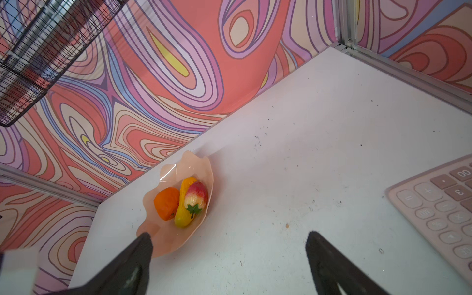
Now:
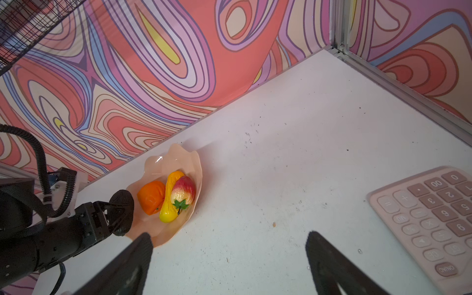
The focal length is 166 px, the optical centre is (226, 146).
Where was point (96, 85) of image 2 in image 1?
[115, 102]
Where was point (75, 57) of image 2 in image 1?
[97, 79]
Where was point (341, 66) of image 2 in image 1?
[349, 61]
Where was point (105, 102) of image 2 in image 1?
[123, 117]
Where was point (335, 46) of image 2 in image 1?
[343, 42]
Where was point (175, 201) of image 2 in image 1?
[189, 206]
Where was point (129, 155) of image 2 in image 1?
[146, 165]
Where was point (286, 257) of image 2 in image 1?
[301, 258]
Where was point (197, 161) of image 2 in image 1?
[208, 166]
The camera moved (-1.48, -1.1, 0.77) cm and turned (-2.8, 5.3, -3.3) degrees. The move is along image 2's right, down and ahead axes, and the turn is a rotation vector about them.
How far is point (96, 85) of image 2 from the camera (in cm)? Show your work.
Match in image 1: (115, 102)
Lens distortion: small
Without the rotation = (115, 102) rotated by (2.8, -5.3, 3.3) degrees = (92, 82)
Disparity in x = 92 - 96 = -4 px, too small to triangulate
Depth by eye ~ 49.4 cm
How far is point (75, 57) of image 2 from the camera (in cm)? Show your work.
Match in image 1: (97, 79)
Lens distortion: small
Without the rotation = (97, 79) rotated by (2.8, -5.3, 3.3) degrees = (72, 55)
Disparity in x = 72 - 75 = -3 px, too small to triangulate
Depth by eye ~ 43.9 cm
